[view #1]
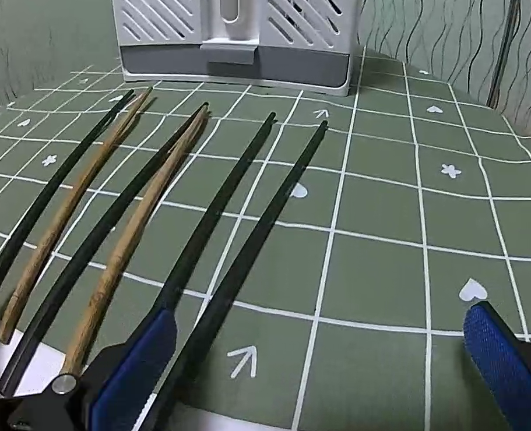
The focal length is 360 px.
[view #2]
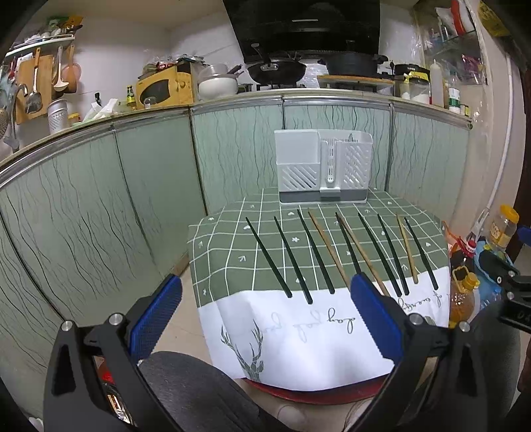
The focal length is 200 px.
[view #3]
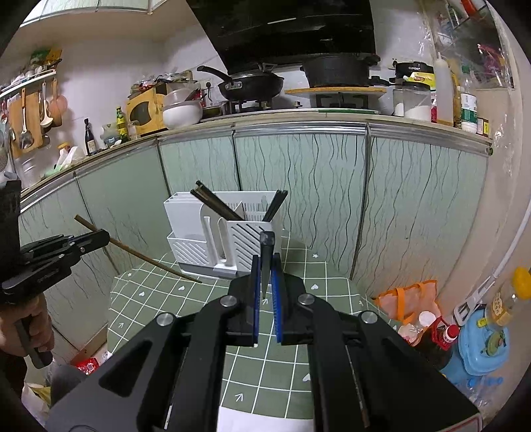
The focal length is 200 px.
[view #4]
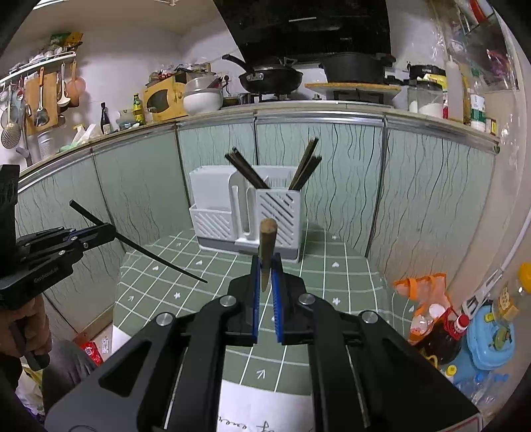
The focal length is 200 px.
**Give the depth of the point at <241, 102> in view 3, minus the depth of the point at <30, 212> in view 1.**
66.3 cm

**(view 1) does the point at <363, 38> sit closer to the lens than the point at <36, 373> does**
no

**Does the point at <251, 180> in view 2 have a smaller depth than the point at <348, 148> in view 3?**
no

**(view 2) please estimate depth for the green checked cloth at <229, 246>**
about 38.7 cm

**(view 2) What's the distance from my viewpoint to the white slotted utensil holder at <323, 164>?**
about 46.9 cm

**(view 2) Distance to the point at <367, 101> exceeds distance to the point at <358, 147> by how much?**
about 20.5 cm

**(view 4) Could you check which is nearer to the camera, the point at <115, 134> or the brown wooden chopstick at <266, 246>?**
the brown wooden chopstick at <266, 246>

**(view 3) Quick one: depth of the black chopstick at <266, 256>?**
about 11.5 cm

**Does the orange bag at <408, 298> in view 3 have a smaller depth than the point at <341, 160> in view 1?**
no

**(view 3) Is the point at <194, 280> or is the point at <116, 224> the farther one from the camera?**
the point at <116, 224>

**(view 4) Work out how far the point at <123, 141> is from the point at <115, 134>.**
about 5.4 cm

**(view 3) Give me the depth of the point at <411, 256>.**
about 57.2 cm

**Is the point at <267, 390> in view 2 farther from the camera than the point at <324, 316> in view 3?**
yes

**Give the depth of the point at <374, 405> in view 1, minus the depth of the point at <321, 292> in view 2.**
-16.4 cm

